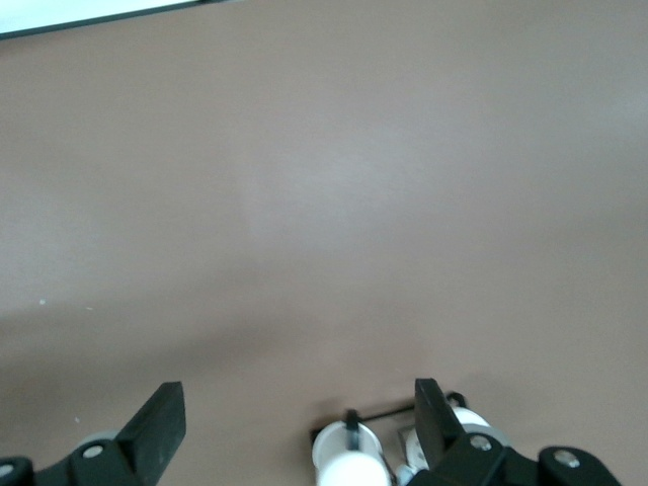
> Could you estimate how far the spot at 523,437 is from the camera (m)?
The depth is 0.634 m.
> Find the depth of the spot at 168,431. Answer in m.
That's 0.134 m.
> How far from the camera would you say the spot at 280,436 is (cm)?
It's 60.6 cm away.
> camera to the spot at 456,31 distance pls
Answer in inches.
I'd say 23.0 in.
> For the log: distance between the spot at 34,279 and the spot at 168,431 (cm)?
approx 57.3 cm
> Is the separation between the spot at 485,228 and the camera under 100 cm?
Yes
